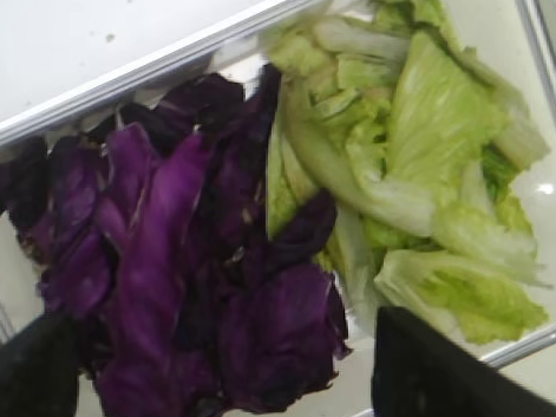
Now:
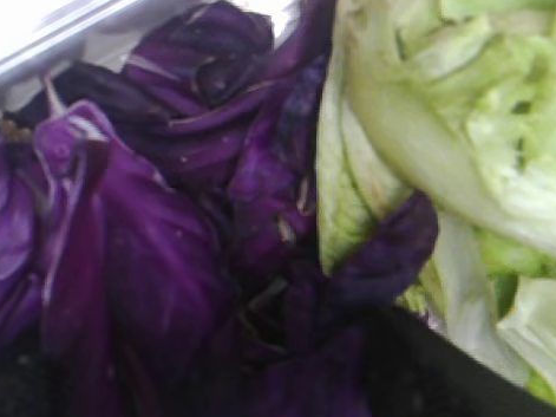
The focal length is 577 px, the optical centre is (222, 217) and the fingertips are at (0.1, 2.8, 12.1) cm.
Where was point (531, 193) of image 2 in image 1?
[384, 189]
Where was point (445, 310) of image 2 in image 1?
[345, 273]
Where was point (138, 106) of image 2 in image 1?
[163, 130]
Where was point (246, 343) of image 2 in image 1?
[217, 281]
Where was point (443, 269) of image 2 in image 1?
[342, 244]
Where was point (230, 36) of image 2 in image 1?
[219, 93]
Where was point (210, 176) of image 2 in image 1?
[202, 174]
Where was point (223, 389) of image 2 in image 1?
[201, 307]
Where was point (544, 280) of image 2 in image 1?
[402, 250]
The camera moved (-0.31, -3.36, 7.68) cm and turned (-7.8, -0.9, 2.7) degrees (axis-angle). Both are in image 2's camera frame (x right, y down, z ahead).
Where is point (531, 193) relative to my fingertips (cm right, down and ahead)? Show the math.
Match in image 1: (384, 189)
Lens distortion: small
Without the rotation = (384, 189) rotated by (7.8, 0.9, -2.7) degrees = (393, 101)
Parallax in x = 393 - 531 = -138 px
Pixels from centre = 393 - 222 = 171 px
Depth = (focal length * move right - pixels from centre * move ahead) / parallax = (577 * (-0.31) - 171 * 7.68) / (-138) = (-178.87 - 1313.28) / (-138) = -1492.15 / (-138) = 10.8 cm
Right of the camera = (x - centre x) * depth / focal length = (531 - 222) * 10.8 / 577 = 5.8 cm
Down from the camera = (y - centre y) * depth / focal length = (193 - 217) * 10.8 / 577 = -0.4 cm
From the fingertips = (right, down, depth) - fingertips = (5.8, -0.4, 10.8) - (0.1, 2.8, 12.1) = (5.7, -3.2, -1.3) cm
Is that point where the fingertips would close? no
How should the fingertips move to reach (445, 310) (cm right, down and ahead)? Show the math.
Match in image 1: (345, 273)
Lens distortion: small
Without the rotation = (345, 273) rotated by (7.8, 0.9, -2.7) degrees = (355, 188)
Parallax in y = 188 - 310 = -122 px
Pixels from centre = 188 - 217 = -29 px
Depth = (focal length * move down - pixels from centre * move ahead) / parallax = (577 * (-3.36) - (-29) * 7.68) / (-122) = (-1938.72 - (-222.72)) / (-122) = -1716 / (-122) = 14.1 cm
Right of the camera = (x - centre x) * depth / focal length = (445 - 222) * 14.1 / 577 = 5.4 cm
Down from the camera = (y - centre y) * depth / focal length = (310 - 217) * 14.1 / 577 = 2.3 cm
From the fingertips = (right, down, depth) - fingertips = (5.4, 2.3, 14.1) - (0.1, 2.8, 12.1) = (5.3, -0.5, 2.0) cm
Is that point where the fingertips would close? no
